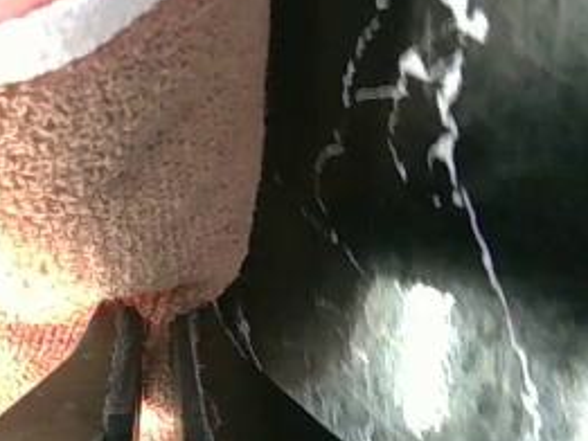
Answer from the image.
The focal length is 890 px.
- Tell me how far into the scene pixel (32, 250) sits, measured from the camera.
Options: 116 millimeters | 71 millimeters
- 116 millimeters
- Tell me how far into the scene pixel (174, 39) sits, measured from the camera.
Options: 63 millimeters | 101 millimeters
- 101 millimeters
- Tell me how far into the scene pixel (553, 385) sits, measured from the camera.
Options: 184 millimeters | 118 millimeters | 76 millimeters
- 118 millimeters
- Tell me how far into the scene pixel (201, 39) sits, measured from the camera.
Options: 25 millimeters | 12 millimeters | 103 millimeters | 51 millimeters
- 103 millimeters
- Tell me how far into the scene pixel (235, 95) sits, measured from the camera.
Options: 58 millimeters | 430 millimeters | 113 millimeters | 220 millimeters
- 113 millimeters
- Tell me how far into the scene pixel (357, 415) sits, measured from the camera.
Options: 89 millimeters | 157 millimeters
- 157 millimeters
